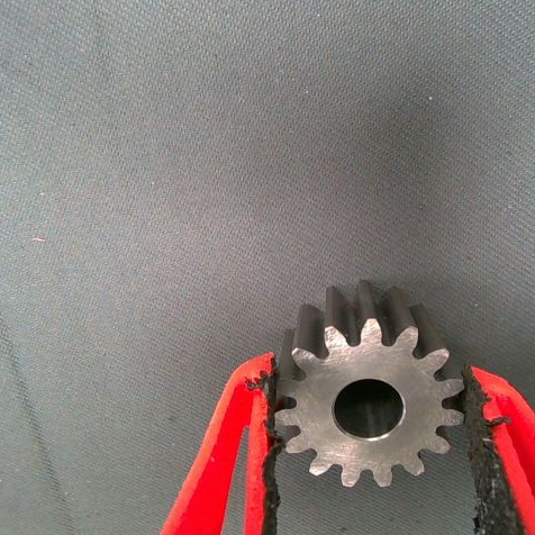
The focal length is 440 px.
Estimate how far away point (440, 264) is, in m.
0.113
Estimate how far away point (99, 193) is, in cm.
10.7
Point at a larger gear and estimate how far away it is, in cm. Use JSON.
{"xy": [365, 389], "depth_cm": 10.1}
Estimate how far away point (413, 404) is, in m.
0.089
